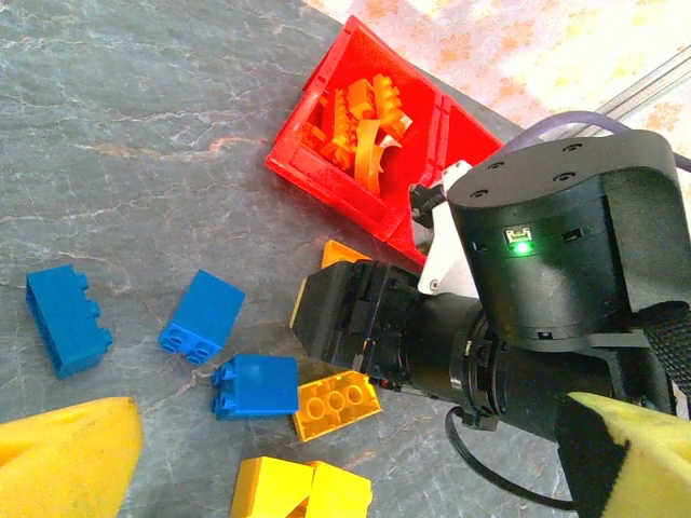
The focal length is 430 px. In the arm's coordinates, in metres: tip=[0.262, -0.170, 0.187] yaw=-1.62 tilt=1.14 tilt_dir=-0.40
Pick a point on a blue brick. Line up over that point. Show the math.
Blue brick: at (72, 337)
Where the gripper would land: (146, 480)
Error right in the image ~ -0.054 m
Error up in the image ~ 0.055 m
Image right, in the arm's axes = (cos(yaw), sin(yaw)) = (cos(-1.62), sin(-1.62)) = (-0.049, -0.999)
Image up, in the arm's axes = (-sin(yaw), cos(yaw)) = (0.999, -0.049)
Move = error right * image right + error up * image up = -0.054 * (-0.049, -0.999) + 0.055 * (0.999, -0.049) = (0.058, 0.051) m
Target = tip + move = (0.262, -0.170) + (0.058, 0.051) = (0.320, -0.119) m
Distance to move = sqrt(0.058**2 + 0.051**2) = 0.077 m
Lined up before the move (within 0.02 m)? 0.077 >= 0.02, so no
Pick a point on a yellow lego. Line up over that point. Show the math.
Yellow lego: at (339, 399)
Where the gripper would land: (146, 480)
Error right in the image ~ 0.105 m
Error up in the image ~ 0.051 m
Image right, in the arm's axes = (cos(yaw), sin(yaw)) = (cos(-1.62), sin(-1.62)) = (-0.049, -0.999)
Image up, in the arm's axes = (-sin(yaw), cos(yaw)) = (0.999, -0.049)
Move = error right * image right + error up * image up = 0.105 * (-0.049, -0.999) + 0.051 * (0.999, -0.049) = (0.046, -0.107) m
Target = tip + move = (0.262, -0.170) + (0.046, -0.107) = (0.308, -0.277) m
Distance to move = sqrt(0.046**2 + (-0.107)**2) = 0.116 m
Lined up before the move (within 0.02 m)? 0.116 >= 0.02, so no
